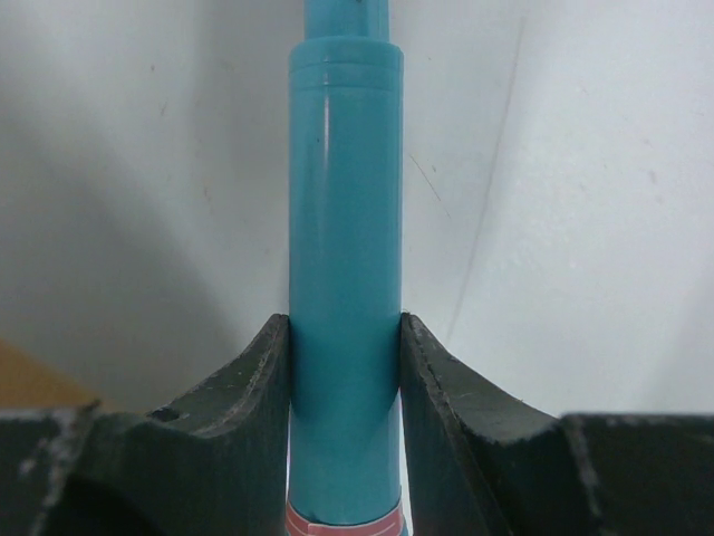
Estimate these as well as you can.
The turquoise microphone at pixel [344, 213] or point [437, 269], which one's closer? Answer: the turquoise microphone at pixel [344, 213]
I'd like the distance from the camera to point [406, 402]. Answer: 5 inches
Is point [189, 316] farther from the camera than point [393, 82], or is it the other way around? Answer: point [189, 316]
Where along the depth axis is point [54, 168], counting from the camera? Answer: 9 inches
